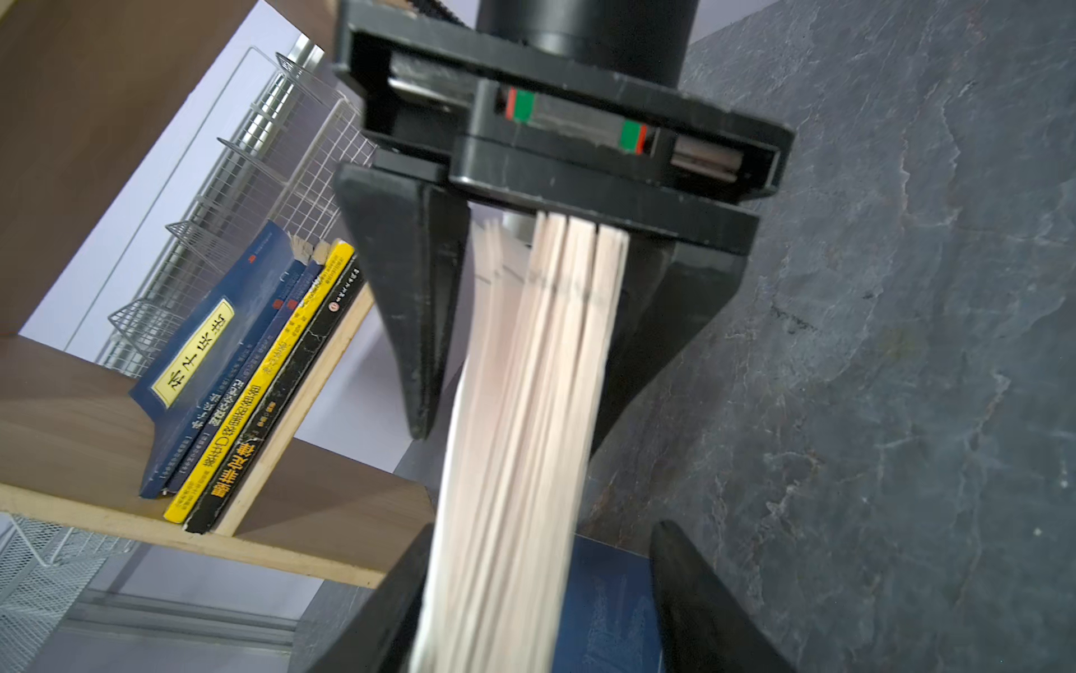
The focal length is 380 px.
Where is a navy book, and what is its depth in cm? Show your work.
Position in the image: (233, 386)
Edges: (166, 493), (315, 260)
Apparent span = sqrt((315 - 166)^2 + (493 - 260)^2) = 277 px
Physical span ≈ 18.4 cm
Depth = focal length * physical span / apparent span = 380 * 18.4 / 277 = 25.2 cm
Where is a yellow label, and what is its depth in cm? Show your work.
Position in the image: (170, 384)
Edges: (159, 398), (231, 305)
Apparent span = sqrt((231 - 159)^2 + (398 - 305)^2) = 118 px
Physical span ≈ 10.0 cm
Depth = focal length * physical span / apparent span = 380 * 10.0 / 118 = 32.2 cm
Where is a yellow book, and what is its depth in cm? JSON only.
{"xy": [199, 478], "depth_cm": 25.5}
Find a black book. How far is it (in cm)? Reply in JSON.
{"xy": [241, 456], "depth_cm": 25.8}
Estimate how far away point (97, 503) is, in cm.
23.6
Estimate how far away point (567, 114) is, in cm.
7.5
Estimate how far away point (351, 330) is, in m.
0.281
